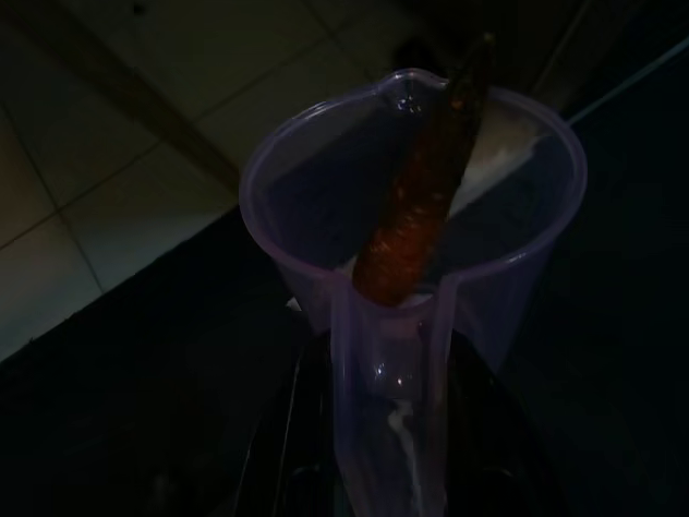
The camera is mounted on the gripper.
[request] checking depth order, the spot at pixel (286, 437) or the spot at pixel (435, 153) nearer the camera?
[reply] spot at pixel (286, 437)
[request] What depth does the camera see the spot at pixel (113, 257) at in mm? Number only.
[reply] 689
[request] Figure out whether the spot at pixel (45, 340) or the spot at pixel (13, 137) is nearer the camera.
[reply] spot at pixel (45, 340)
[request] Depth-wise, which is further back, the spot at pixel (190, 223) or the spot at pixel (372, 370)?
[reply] spot at pixel (190, 223)
